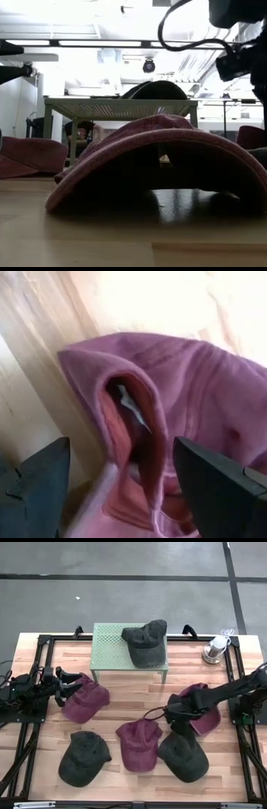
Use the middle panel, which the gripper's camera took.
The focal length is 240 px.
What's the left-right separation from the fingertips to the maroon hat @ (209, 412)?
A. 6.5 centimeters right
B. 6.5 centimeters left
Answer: A.
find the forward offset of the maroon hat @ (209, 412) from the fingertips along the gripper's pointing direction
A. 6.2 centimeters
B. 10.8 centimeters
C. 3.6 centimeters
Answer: A.
